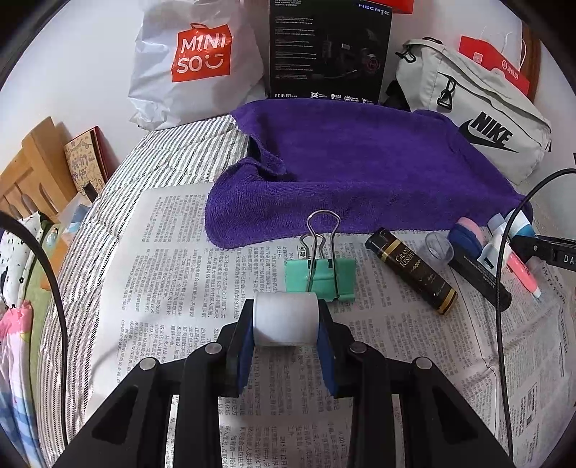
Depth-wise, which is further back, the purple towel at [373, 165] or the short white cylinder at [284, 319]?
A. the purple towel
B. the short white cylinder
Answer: A
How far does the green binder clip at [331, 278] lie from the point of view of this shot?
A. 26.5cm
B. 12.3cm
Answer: B
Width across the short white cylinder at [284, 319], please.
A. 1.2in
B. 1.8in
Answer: A
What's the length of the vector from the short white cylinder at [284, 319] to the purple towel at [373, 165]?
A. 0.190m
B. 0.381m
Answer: A
